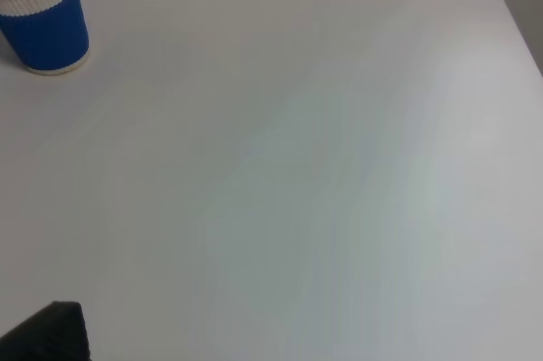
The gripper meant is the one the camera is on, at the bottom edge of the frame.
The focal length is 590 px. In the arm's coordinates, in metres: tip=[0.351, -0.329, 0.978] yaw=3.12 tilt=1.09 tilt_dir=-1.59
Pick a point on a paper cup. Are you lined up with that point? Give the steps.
Paper cup: at (42, 22)
Spot straight below the gripper: below the image
Error right in the image ≈ -0.213 m
Error up in the image ≈ 0.353 m
Image right, in the arm's axes = (cos(yaw), sin(yaw)) = (cos(3.12), sin(3.12)) = (-1.000, 0.022)
Image up, in the arm's axes = (-sin(yaw), cos(yaw)) = (-0.022, -1.000)
Move = error right × image right + error up × image up = -0.213 × (-1.000, 0.022) + 0.353 × (-0.022, -1.000) = (0.205, -0.358) m
Target = tip + move = (0.351, -0.329) + (0.205, -0.358) = (0.556, -0.687) m
Length of the move = √(0.205² + (-0.358)²) = 0.413 m
Lined up (within 0.02 m)? 0.413 ≥ 0.02, so no
